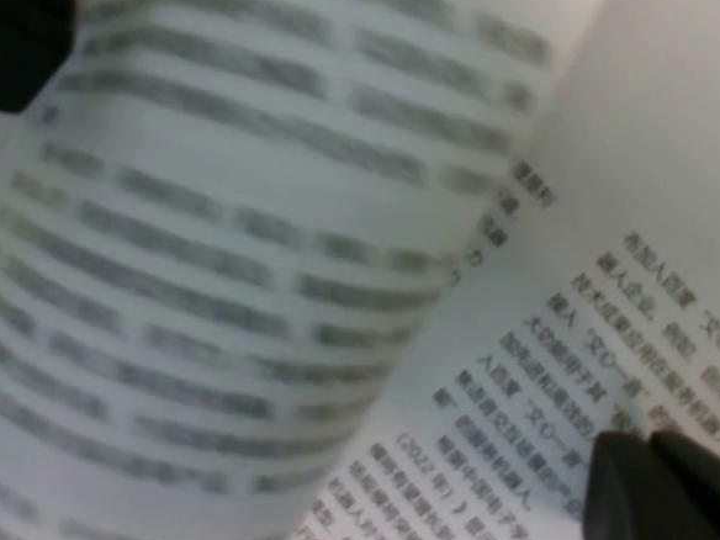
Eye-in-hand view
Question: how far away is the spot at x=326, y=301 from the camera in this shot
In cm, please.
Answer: I'd say 12.8 centimeters.

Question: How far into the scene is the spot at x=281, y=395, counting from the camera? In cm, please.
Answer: 13.1 centimeters, roughly.

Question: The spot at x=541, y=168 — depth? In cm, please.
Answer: Maybe 12.6 centimeters.

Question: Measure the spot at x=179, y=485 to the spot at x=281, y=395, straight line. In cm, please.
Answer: 2.5 centimeters

